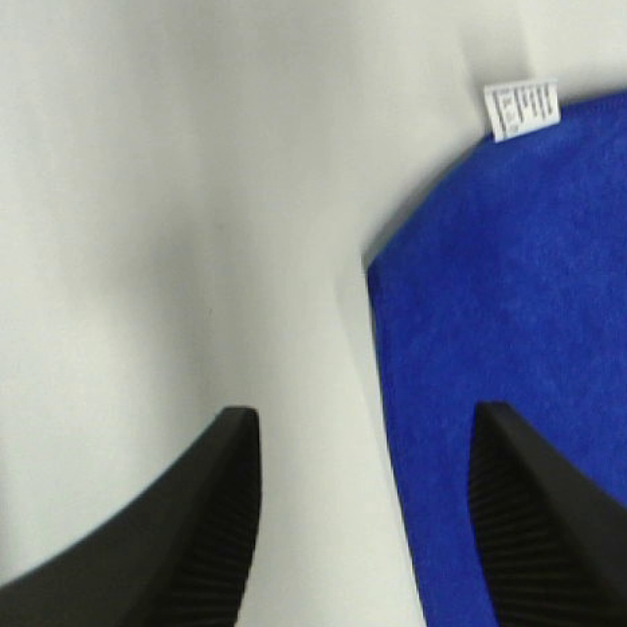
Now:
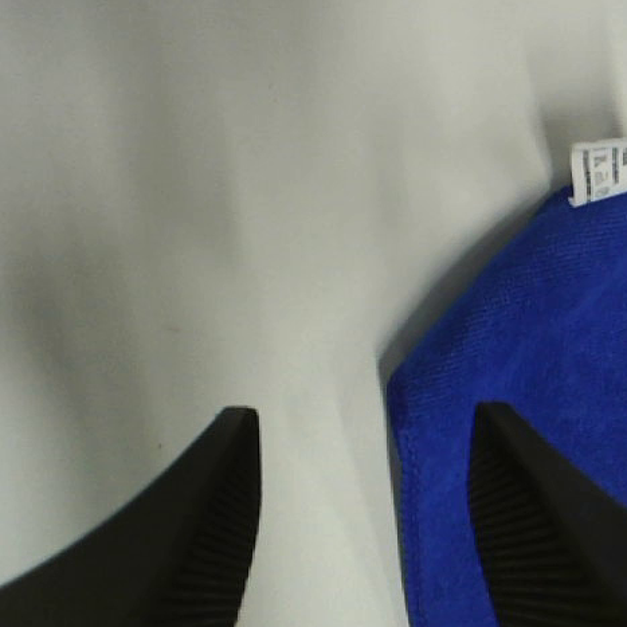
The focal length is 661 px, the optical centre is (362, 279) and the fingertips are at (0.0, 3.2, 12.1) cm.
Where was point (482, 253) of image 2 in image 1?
[434, 178]
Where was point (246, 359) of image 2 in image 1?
[270, 247]
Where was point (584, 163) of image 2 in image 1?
[495, 103]
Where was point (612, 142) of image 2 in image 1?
[511, 85]
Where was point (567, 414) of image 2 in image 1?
[506, 306]
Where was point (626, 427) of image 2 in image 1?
[554, 320]
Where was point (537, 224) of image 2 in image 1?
[473, 157]
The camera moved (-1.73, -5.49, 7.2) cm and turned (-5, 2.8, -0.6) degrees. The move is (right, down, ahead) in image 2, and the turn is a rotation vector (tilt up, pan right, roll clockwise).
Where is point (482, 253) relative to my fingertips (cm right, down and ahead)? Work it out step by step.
In image 1: (434, 178)
Lens distortion: small
Corrected for the turn = (434, 178) rotated by (5, -2.8, 0.6) degrees = (404, 119)
Shift in y = 119 − 253 = -134 px
Pixels from centre = 119 − 279 = -160 px
Depth = (focal length × move down − pixels from centre × move ahead) ÷ shift = (661 × (-5.49) − (-160) × 7.2) ÷ (-134) = (-3628.89 − (-1152)) ÷ (-134) = -2476.89 ÷ (-134) = 18.5 cm
Right of the camera = (x − centre x) × depth ÷ focal length = (482 − 362) × 18.5 ÷ 661 = 3.4 cm
Down from the camera = (y − centre y) × depth ÷ focal length = (253 − 279) × 18.5 ÷ 661 = -0.7 cm
Offset = (right, down, depth) − fingertips = (3.4, -0.7, 18.5) − (0.0, 3.2, 12.1) = (3.4, -3.9, 6.4) cm
Would closing now pinch that exact spot? no
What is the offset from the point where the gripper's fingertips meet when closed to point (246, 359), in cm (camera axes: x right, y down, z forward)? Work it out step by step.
In image 1: (270, 247)
Lens distortion: small
Corrected for the turn = (270, 247) rotated by (5, -2.8, 0.6) degrees = (237, 187)
Shift in y = 187 − 359 = -172 px
Pixels from centre = 187 − 279 = -92 px
Depth = (focal length × move down − pixels from centre × move ahead) ÷ shift = (661 × (-5.49) − (-92) × 7.2) ÷ (-172) = (-3628.89 − (-662.4)) ÷ (-172) = -2966.49 ÷ (-172) = 17.2 cm
Right of the camera = (x − centre x) × depth ÷ focal length = (246 − 362) × 17.2 ÷ 661 = -3.0 cm
Down from the camera = (y − centre y) × depth ÷ focal length = (359 − 279) × 17.2 ÷ 661 = 2.1 cm
Offset = (right, down, depth) − fingertips = (-3.0, 2.1, 17.2) − (0.0, 3.2, 12.1) = (-3.0, -1.1, 5.1) cm
Would closing now pinch that exact spot? no
